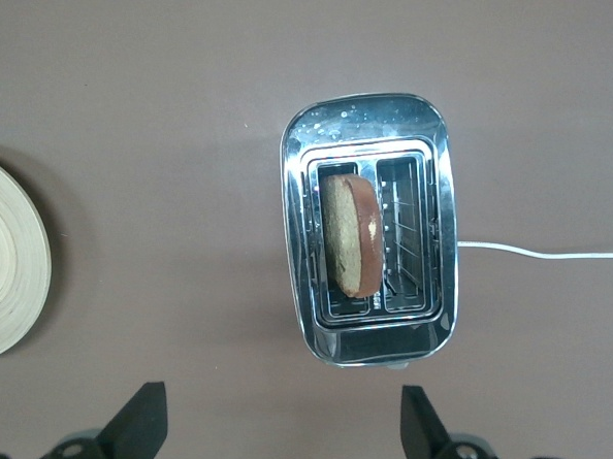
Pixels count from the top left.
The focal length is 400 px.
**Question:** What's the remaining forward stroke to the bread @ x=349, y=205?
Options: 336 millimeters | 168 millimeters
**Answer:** 168 millimeters

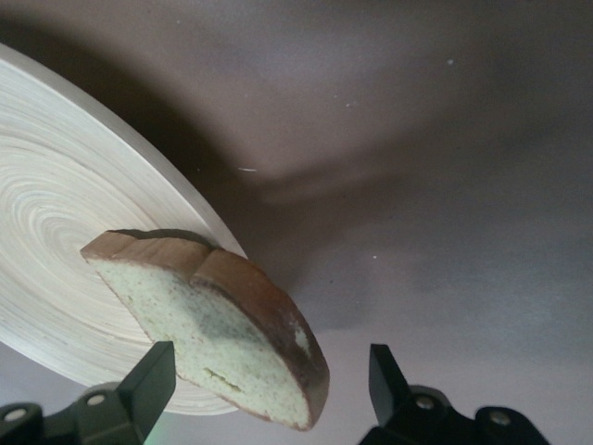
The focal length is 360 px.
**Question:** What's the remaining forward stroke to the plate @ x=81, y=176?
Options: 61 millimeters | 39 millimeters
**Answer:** 39 millimeters

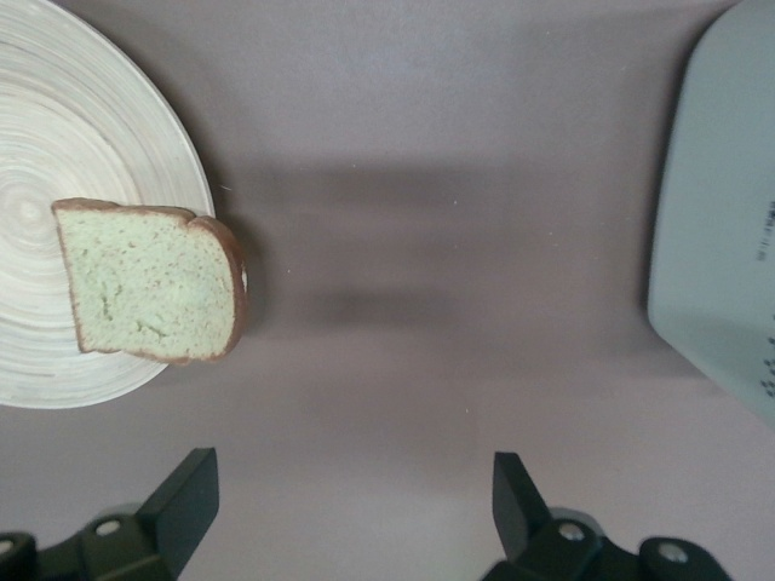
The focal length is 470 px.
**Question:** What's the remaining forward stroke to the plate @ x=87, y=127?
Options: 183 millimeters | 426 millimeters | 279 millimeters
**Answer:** 183 millimeters

